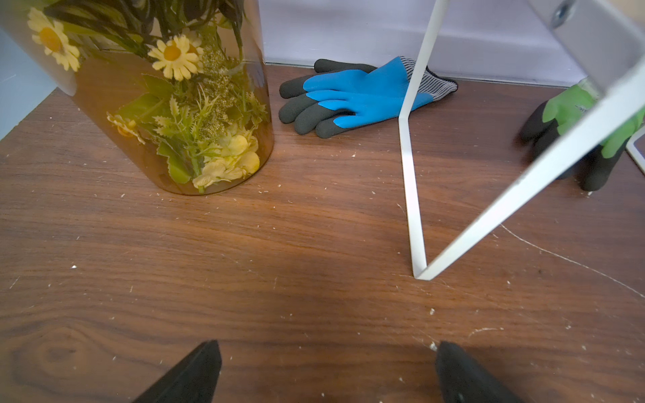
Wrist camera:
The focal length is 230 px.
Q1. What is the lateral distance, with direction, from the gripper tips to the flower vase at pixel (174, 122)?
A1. 10.8 centimeters to the left, approximately.

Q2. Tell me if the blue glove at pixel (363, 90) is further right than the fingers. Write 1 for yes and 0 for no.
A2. 1

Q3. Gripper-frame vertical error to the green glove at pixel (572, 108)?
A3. You'd move 7.6 centimeters up.

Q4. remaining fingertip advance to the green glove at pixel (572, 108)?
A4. It's 23.6 centimeters.

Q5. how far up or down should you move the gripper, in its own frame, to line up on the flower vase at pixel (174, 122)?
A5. Go 7.2 centimeters up.

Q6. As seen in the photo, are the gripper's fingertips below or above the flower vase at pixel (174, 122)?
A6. The gripper's fingertips appear below the flower vase at pixel (174, 122) in the photo.

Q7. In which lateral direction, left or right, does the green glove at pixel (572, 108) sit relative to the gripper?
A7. Right, judging by the image.

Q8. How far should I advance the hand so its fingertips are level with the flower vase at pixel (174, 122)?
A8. Approx. 11.5 centimeters.

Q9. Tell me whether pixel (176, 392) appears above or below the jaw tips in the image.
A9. Pixel (176, 392) appears below the jaw tips in the image.

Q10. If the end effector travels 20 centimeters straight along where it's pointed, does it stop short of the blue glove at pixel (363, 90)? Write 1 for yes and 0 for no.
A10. 1

